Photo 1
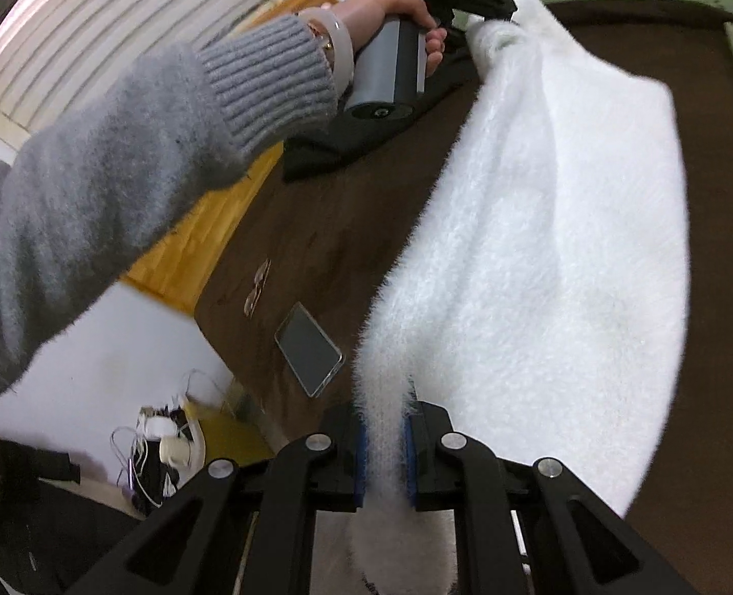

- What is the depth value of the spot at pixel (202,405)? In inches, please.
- 38.8 inches
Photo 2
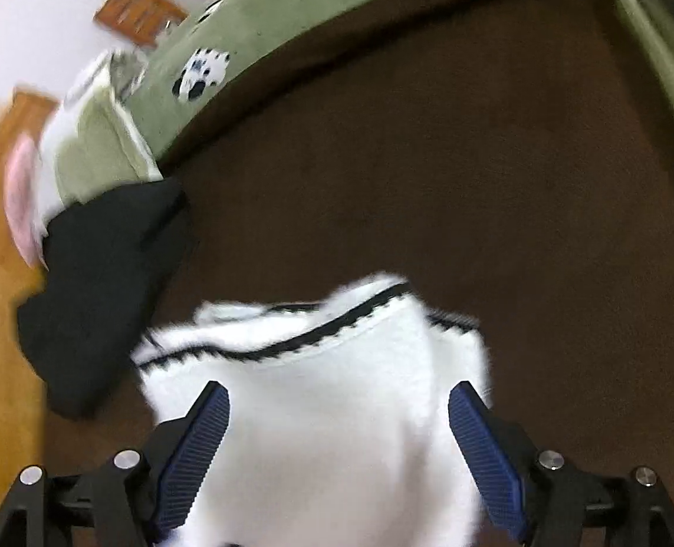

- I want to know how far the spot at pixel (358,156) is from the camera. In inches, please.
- 13.4 inches
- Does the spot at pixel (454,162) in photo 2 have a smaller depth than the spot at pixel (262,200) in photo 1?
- yep
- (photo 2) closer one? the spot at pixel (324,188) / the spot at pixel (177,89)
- the spot at pixel (324,188)
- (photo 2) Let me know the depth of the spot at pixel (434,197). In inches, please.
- 11.0 inches
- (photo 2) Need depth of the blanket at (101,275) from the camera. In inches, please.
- 18.2 inches
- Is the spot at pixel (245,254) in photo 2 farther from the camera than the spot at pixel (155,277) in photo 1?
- nope
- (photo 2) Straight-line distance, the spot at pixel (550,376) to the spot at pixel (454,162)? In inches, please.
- 7.1 inches
